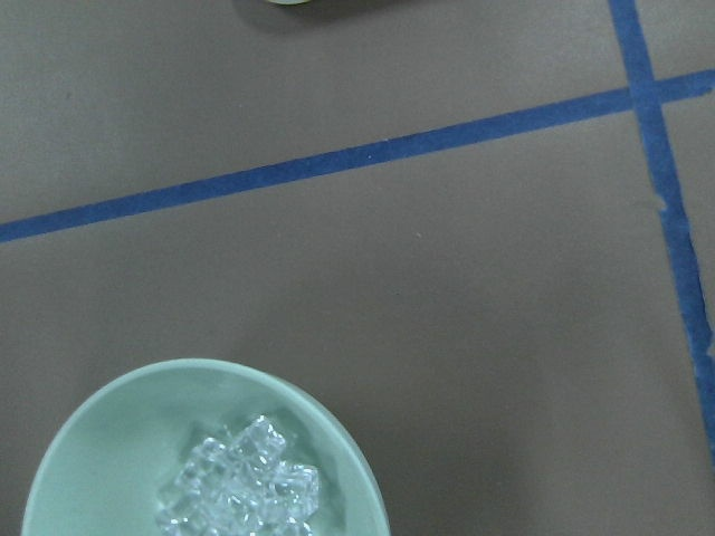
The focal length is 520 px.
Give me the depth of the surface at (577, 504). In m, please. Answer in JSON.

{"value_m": 0.200}

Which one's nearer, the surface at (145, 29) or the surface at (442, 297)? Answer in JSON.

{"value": "surface at (442, 297)"}

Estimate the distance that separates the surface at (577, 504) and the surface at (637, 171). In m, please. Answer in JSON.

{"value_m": 0.133}

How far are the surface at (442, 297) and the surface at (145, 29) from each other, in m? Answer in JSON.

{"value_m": 0.203}

